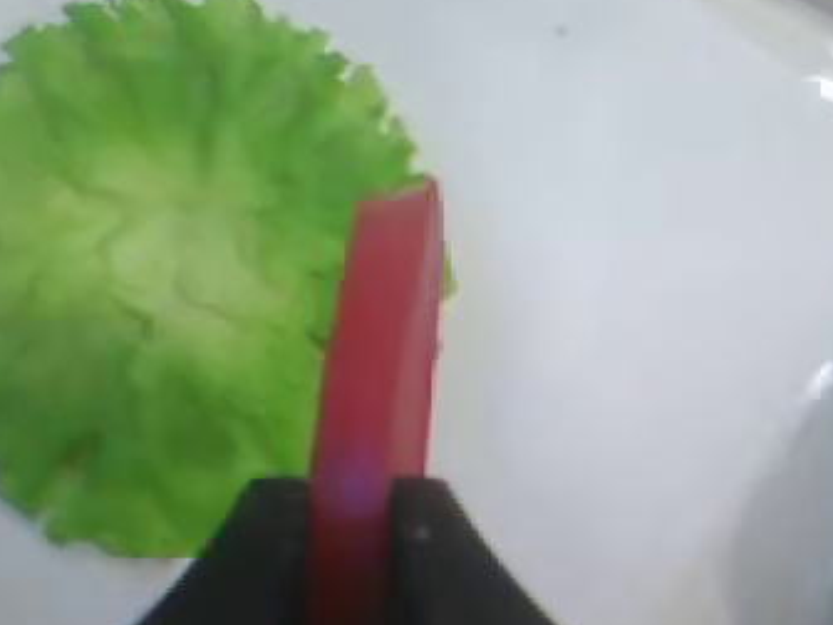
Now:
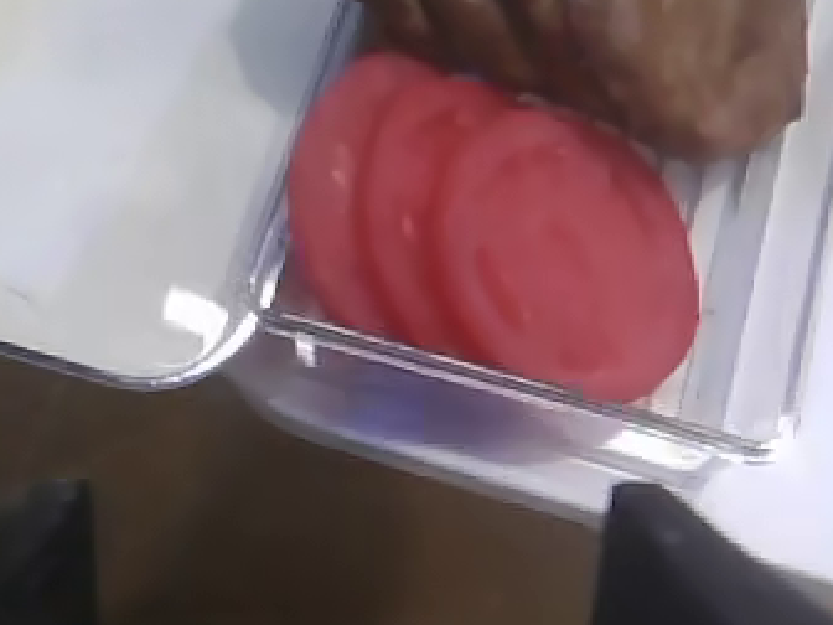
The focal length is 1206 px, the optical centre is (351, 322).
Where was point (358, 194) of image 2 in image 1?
out of view
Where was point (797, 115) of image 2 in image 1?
out of view
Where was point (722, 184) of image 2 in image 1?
out of view
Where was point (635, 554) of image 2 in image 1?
on the gripper
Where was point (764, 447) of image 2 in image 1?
out of view
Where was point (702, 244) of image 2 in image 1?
out of view
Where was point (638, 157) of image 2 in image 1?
out of view
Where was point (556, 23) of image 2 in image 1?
out of view
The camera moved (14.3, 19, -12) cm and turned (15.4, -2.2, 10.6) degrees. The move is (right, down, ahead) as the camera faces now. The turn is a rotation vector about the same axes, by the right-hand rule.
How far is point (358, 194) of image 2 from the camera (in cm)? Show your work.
Same point in image 1: out of view, so can't triangulate
Estimated depth ≈ 29.0 cm
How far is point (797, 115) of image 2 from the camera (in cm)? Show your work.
Same point in image 1: out of view, so can't triangulate
Estimated depth ≈ 33.4 cm
